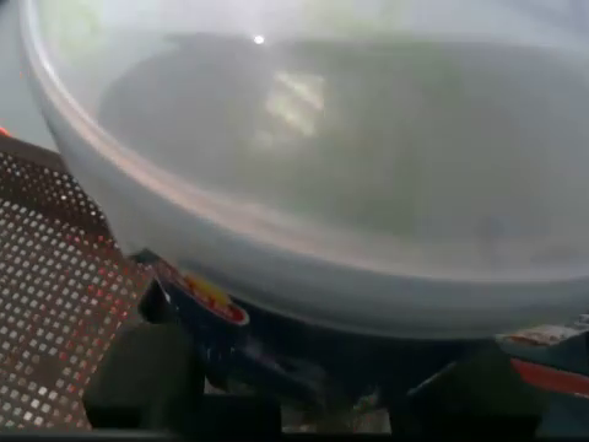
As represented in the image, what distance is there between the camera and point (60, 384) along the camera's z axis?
1.143 feet

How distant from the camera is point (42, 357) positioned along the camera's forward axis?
35.5cm

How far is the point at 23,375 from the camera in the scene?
346 millimetres

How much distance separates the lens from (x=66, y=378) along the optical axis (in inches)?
13.83

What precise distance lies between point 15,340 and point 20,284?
0.056m

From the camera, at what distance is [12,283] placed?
382 millimetres

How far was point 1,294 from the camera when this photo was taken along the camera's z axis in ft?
1.230

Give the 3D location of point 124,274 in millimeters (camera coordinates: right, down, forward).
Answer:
(-173, 54, 401)

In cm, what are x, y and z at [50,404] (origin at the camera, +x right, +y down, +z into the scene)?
(-21.6, 16.3, 34.0)

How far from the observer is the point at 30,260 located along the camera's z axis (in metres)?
0.393

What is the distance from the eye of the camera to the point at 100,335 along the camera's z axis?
1.225 ft

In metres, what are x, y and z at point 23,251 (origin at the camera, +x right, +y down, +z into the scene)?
(-0.279, 0.031, 0.396)

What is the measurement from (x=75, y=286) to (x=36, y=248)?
0.207 feet

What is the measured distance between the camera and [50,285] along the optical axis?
386mm
